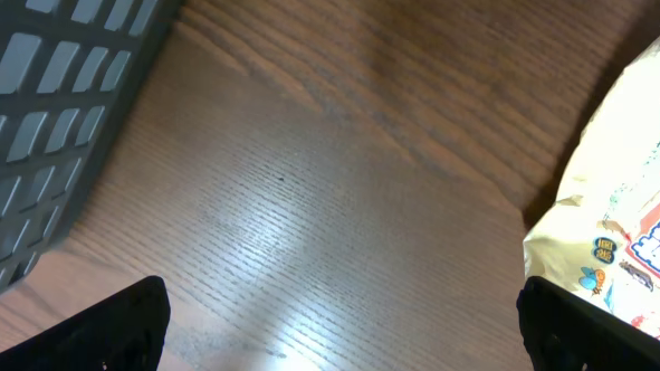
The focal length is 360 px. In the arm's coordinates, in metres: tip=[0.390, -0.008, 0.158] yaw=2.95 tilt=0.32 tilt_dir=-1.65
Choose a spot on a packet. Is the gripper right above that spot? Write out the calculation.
Packet: pixel (609, 244)
Spot straight below the gripper: (347, 186)
Error right in the image ~ 0.165 m
Error up in the image ~ -0.028 m
Image right, in the arm's axes = (cos(yaw), sin(yaw)) = (cos(2.95), sin(2.95)) = (-0.982, 0.190)
Image up, in the arm's axes = (-sin(yaw), cos(yaw)) = (-0.190, -0.982)
Move = error right * image right + error up * image up = 0.165 * (-0.982, 0.190) + (-0.028) * (-0.190, -0.982) = (-0.157, 0.059) m
Goal = tip + move = (0.390, -0.008) + (-0.157, 0.059) = (0.233, 0.051) m
Length of the move = sqrt((-0.157)**2 + 0.059**2) = 0.168 m
Lined up (within 0.02 m)? 0.168 >= 0.02, so no
